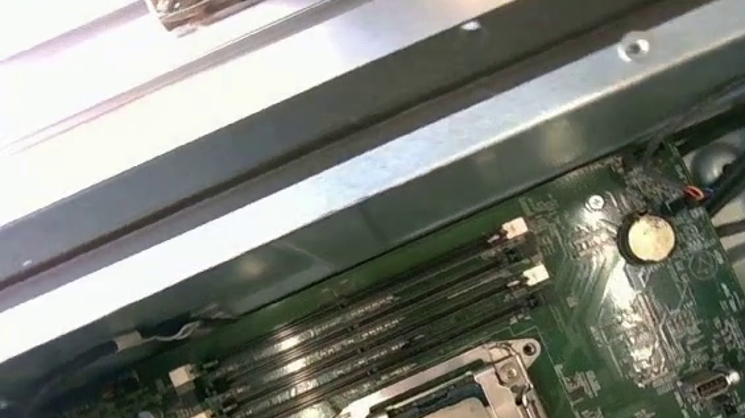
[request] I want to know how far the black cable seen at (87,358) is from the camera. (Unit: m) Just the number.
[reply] 0.172
